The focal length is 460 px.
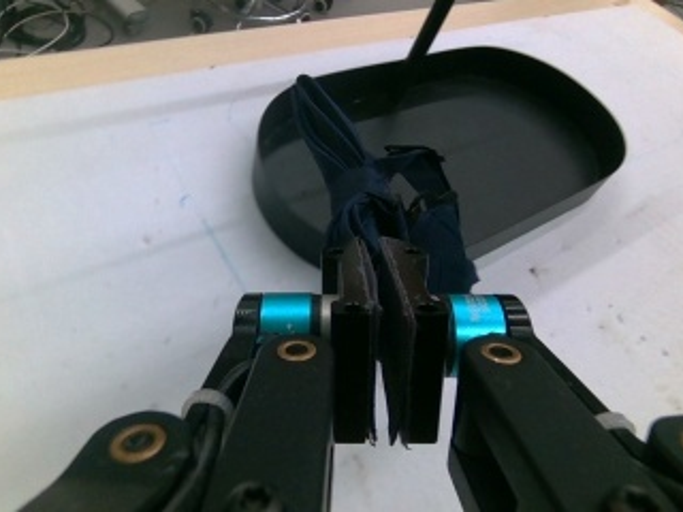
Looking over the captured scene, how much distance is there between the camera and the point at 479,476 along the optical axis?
71 millimetres

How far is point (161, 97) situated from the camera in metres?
0.312

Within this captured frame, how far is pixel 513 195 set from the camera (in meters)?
0.336

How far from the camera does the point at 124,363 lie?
0.206 metres

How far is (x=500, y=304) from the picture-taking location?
0.086 m

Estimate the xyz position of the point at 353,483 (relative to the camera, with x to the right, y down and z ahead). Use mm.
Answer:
(5, 98, 200)

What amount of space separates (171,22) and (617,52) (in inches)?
55.00

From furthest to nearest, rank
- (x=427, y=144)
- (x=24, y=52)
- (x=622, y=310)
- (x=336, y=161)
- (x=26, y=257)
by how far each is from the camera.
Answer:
(x=24, y=52)
(x=427, y=144)
(x=622, y=310)
(x=26, y=257)
(x=336, y=161)

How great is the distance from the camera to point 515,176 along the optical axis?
13.74 inches

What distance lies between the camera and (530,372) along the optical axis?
68 mm

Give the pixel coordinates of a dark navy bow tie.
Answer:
[374,186]

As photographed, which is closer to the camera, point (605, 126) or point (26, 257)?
point (26, 257)

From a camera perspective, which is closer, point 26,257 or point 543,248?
point 26,257

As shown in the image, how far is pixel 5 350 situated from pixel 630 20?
0.721 metres

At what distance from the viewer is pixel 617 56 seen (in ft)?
1.691

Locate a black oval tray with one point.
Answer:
(556,150)

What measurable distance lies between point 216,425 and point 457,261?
0.376ft

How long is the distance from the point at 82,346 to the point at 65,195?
9.4cm

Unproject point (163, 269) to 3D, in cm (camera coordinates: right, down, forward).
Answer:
(-9.3, 0.7, 23.7)
